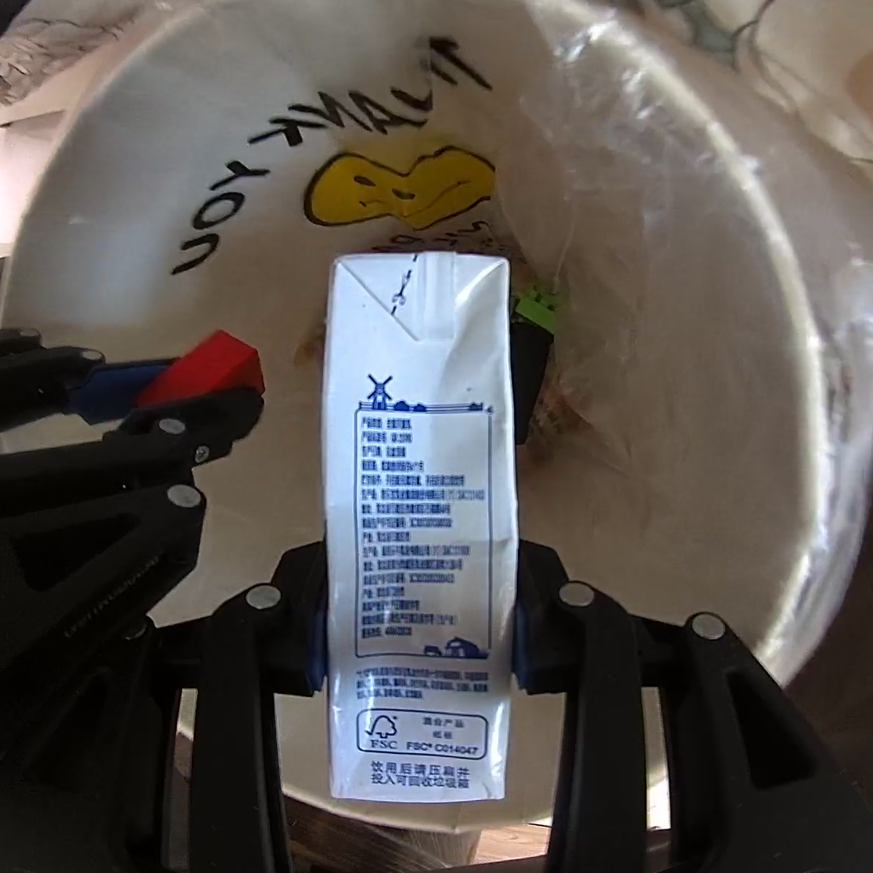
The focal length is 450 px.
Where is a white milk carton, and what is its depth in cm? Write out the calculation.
Pixel: (423, 511)
Edges: (324, 529), (516, 526)
Size in pixels = sqrt((516 - 324)^2 + (529 - 526)^2) = 192 px
Real size ≈ 3.7 cm
Distance = focal length * real size / size in pixels = 450 * 3.7 / 192 = 8.7 cm
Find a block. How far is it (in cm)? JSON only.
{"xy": [211, 364], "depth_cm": 13.2}
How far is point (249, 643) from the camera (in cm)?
6.2
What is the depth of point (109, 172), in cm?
10.8
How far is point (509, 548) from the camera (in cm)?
8.2
